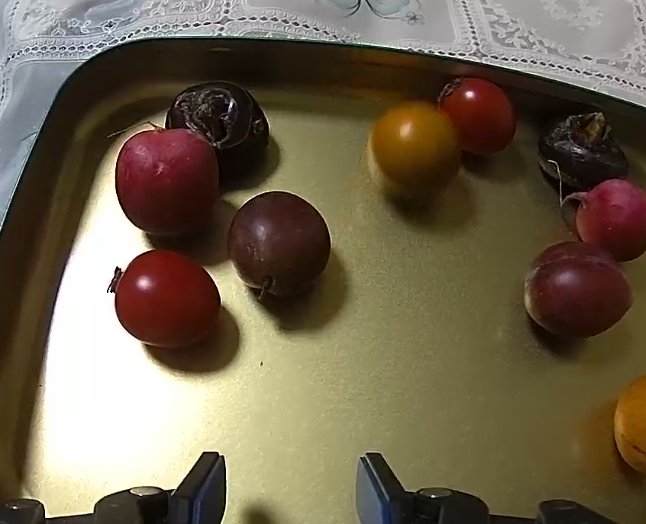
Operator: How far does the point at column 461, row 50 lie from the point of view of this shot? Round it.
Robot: Its depth is about 29 centimeters.
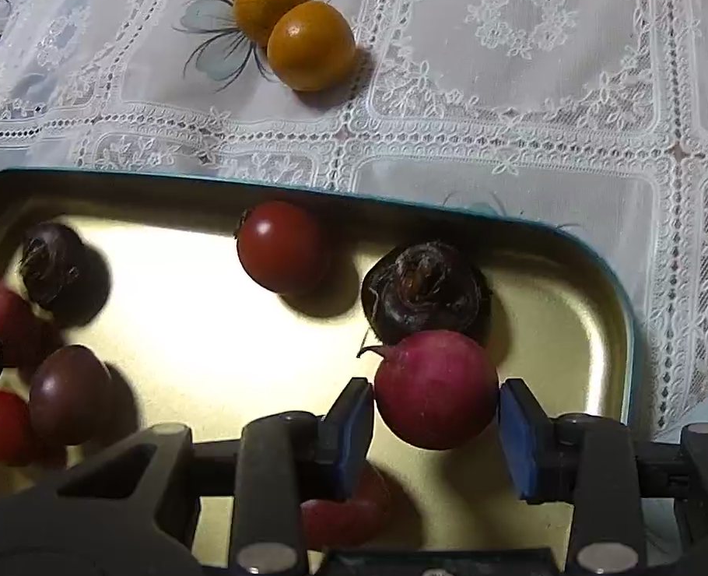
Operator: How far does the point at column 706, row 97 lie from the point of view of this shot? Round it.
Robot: Its depth is about 19 centimeters.
